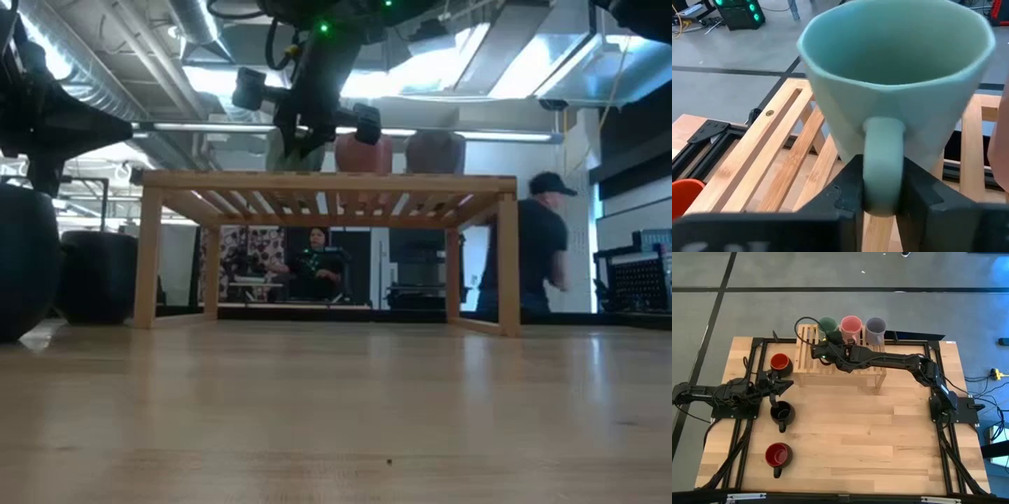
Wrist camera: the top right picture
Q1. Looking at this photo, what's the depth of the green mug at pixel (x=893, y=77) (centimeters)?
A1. 14.5 cm

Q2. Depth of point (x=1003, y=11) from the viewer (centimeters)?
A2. 202.7 cm

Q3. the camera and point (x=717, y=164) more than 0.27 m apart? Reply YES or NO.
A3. YES

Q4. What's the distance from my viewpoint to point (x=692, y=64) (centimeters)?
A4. 258.3 cm

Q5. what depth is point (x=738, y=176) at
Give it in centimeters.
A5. 19.4 cm

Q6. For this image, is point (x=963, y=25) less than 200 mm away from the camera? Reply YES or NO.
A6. YES

